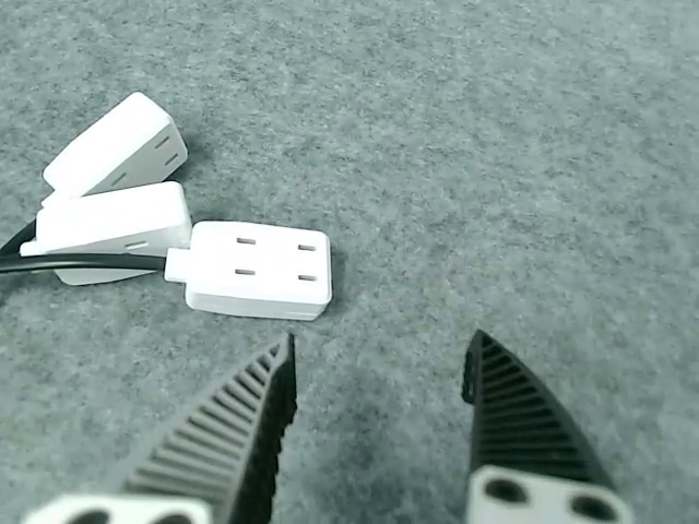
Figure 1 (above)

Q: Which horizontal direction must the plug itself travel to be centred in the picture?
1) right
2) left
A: 1
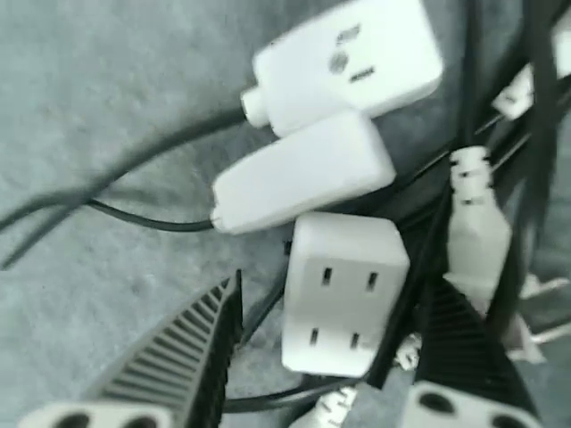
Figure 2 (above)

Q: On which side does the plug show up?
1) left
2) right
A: 2
